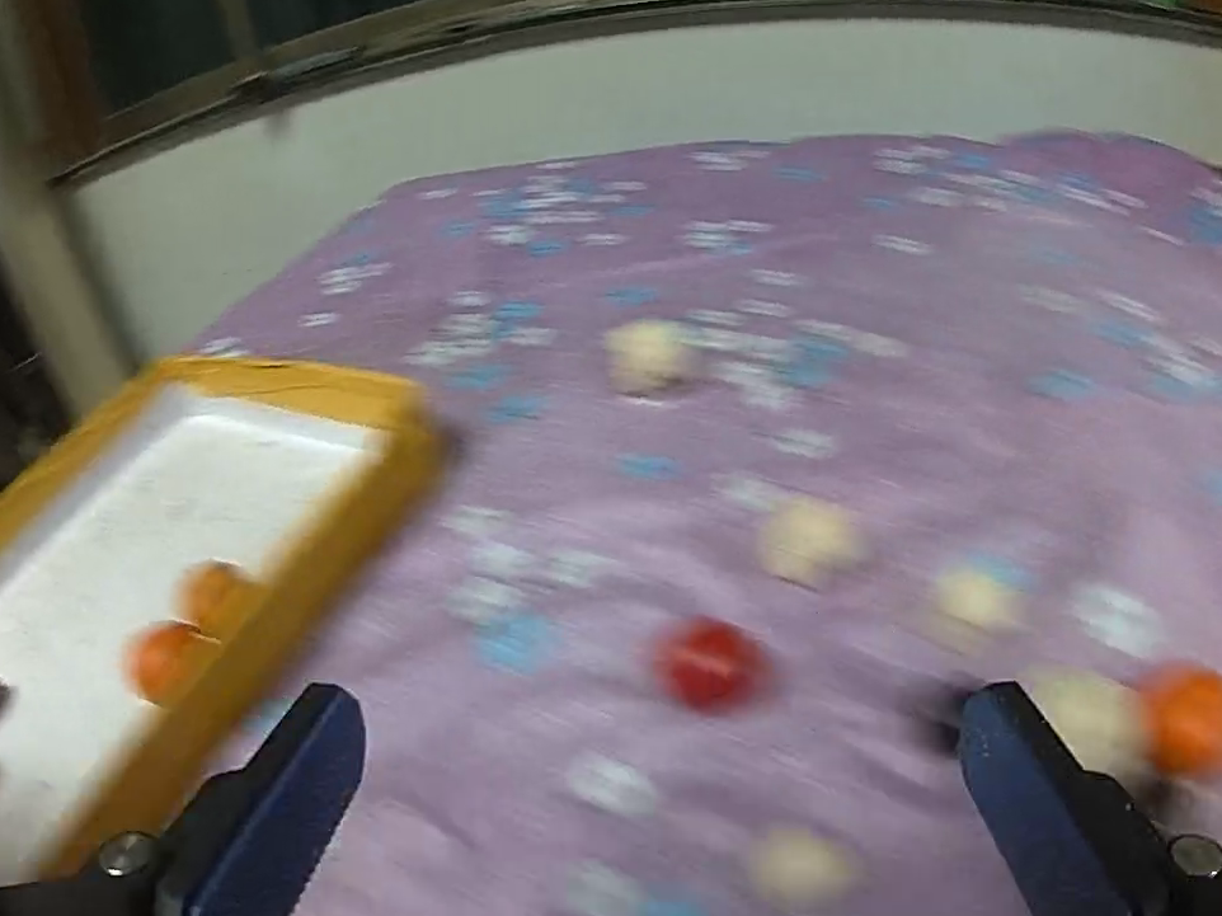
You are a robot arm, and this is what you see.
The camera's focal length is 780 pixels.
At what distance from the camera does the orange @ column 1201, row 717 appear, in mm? 171 mm
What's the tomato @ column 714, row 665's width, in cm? 2.9 cm
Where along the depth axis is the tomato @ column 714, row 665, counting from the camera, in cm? 22.3 cm
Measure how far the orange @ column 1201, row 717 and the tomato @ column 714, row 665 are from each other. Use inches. 5.7 in
